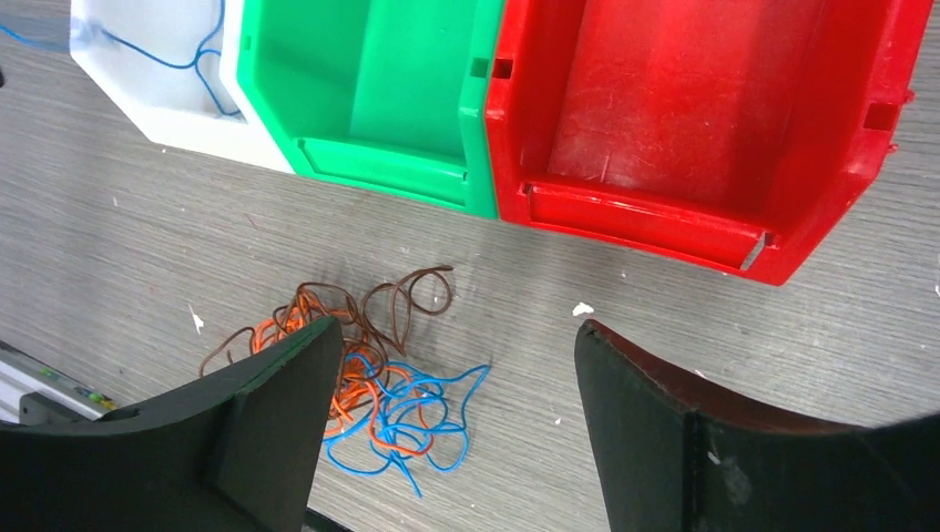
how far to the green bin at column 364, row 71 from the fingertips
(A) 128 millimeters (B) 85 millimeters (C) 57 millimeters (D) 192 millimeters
(D) 192 millimeters
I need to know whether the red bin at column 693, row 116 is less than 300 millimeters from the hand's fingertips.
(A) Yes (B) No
(A) Yes
